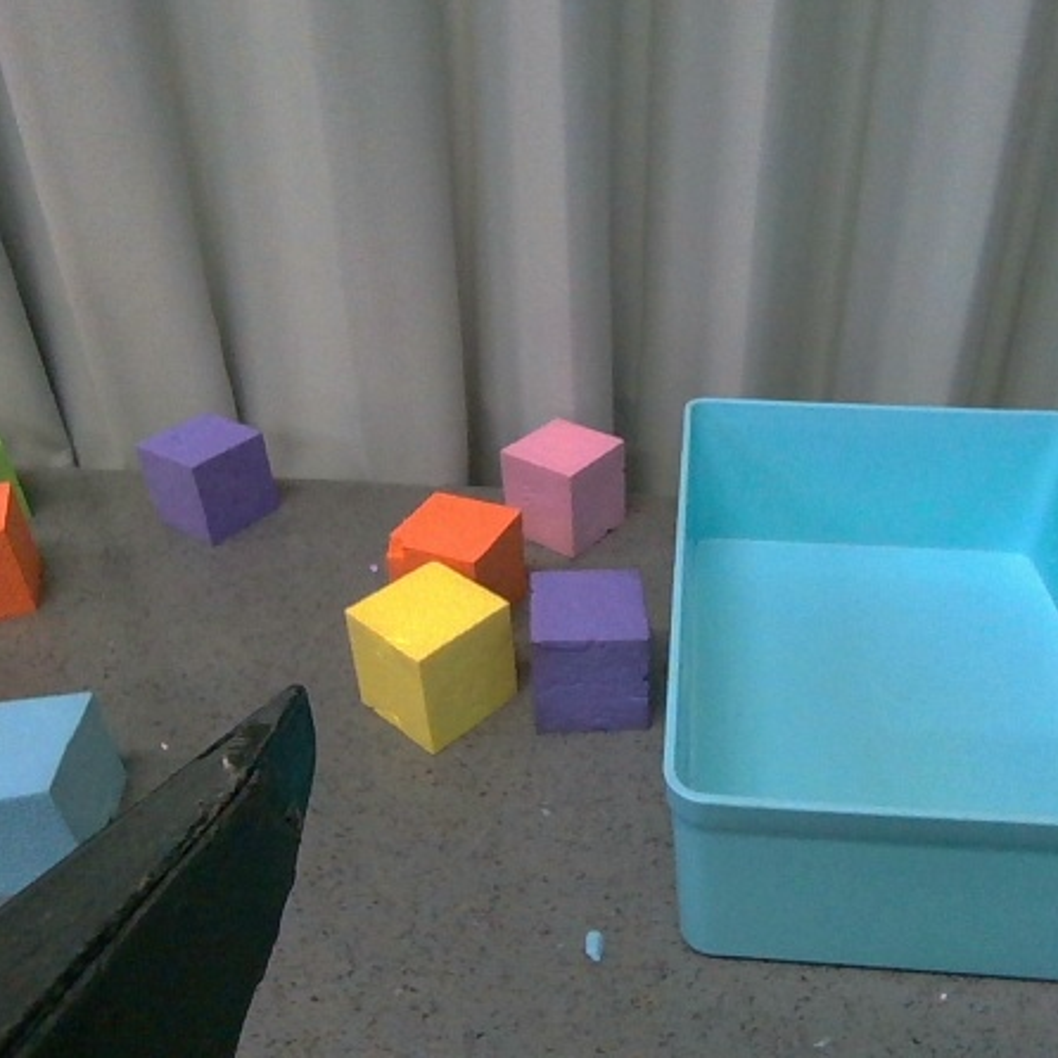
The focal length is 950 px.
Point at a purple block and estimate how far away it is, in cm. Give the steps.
Pixel: (207, 470)
Edge pixels: (188, 420), (233, 532)
Span in pixels = √((233 - 188)² + (532 - 420)²) = 121 px
Actual span ≈ 8.7 cm
Depth = focal length × actual span / span in pixels = 950 × 8.7 / 121 = 68.3 cm
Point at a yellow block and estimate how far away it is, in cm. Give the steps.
Pixel: (432, 644)
Edge pixels: (394, 581), (477, 722)
Span in pixels = √((477 - 394)² + (722 - 581)²) = 164 px
Actual span ≈ 8.4 cm
Depth = focal length × actual span / span in pixels = 950 × 8.4 / 164 = 48.7 cm
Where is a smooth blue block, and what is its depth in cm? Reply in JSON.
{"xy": [22, 779], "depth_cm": 38.0}
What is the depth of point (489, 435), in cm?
72.9
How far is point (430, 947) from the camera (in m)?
0.381
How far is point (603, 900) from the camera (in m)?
0.400
